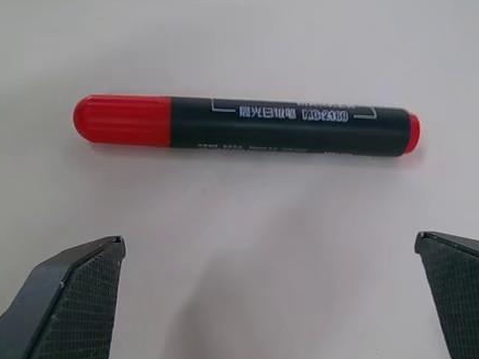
Along its longest axis, how long is the red marker located at (244,125)? Tell me briefly. Looks like 11.9 centimetres.
Any idea how wide the red marker located at (244,125) is? Tell me briefly. 1.6 centimetres, roughly.
